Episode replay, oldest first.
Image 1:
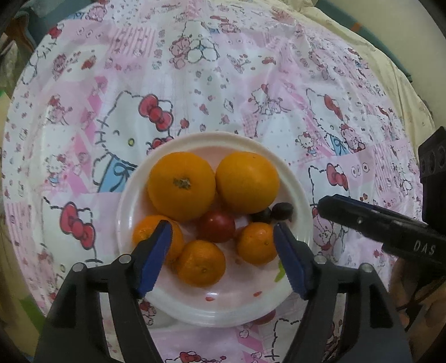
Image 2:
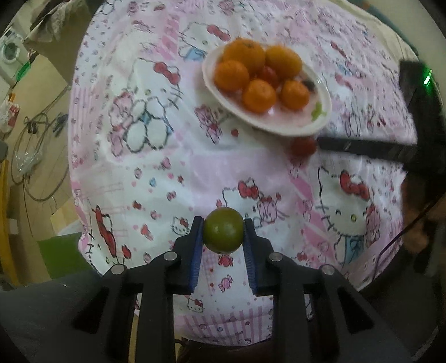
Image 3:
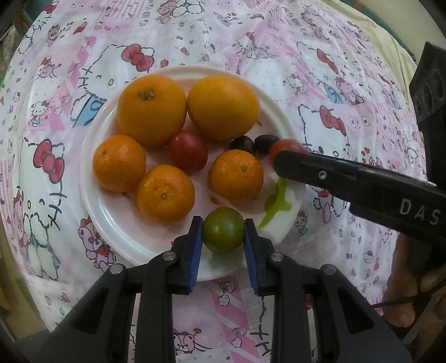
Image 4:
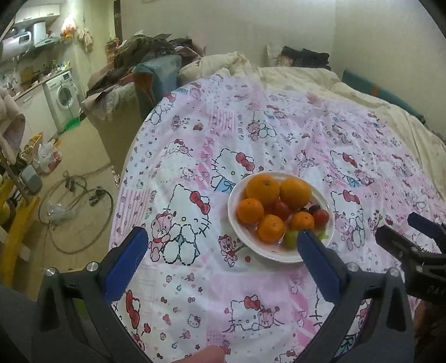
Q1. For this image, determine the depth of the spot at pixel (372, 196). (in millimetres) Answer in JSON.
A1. {"answer_mm": 320}

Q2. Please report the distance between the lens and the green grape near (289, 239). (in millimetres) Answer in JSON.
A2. {"answer_mm": 254}

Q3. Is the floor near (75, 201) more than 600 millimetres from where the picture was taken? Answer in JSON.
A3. {"answer": true}

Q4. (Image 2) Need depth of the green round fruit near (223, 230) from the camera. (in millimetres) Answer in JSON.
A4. {"answer_mm": 107}

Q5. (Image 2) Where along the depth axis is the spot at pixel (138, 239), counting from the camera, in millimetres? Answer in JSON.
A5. {"answer_mm": 147}

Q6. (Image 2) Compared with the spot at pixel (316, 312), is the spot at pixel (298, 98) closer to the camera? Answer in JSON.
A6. {"answer": false}

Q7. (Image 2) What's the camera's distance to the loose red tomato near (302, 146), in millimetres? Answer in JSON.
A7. {"answer_mm": 196}

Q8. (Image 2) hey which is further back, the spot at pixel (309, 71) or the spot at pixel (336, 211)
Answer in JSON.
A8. {"answer": "spot at pixel (309, 71)"}

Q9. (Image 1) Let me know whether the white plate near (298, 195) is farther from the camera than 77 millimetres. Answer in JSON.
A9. {"answer": true}

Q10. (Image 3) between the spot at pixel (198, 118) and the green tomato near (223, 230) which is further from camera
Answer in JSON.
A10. {"answer": "spot at pixel (198, 118)"}

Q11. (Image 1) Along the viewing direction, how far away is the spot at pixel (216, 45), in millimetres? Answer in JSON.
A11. {"answer_mm": 229}

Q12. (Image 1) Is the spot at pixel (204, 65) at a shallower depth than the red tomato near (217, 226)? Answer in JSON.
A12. {"answer": false}

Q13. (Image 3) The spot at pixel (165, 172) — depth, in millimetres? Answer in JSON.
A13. {"answer_mm": 119}

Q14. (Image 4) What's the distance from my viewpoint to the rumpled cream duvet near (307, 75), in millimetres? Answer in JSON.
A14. {"answer_mm": 1050}

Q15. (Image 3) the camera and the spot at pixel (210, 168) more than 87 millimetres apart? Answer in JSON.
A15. {"answer": true}

